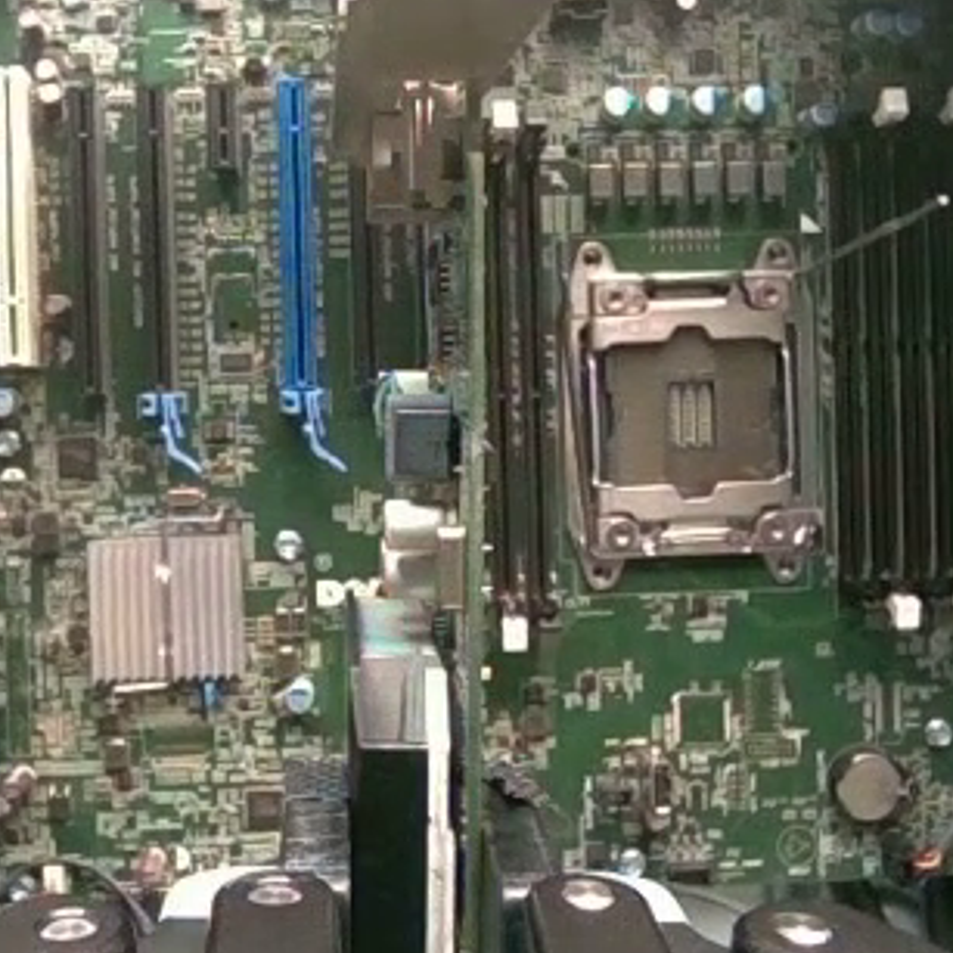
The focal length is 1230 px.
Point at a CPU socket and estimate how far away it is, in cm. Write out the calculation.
Pixel: (687, 398)
Endpoints: (685, 274), (694, 556)
Span in pixels = sqrt((694 - 685)^2 + (556 - 274)^2) = 282 px
Physical span: about 8.4 cm
Distance = focal length * physical span / span in pixels = 1230 * 8.4 / 282 = 36.6 cm
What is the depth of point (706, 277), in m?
0.362
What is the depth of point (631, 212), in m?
0.364
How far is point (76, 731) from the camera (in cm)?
36.1
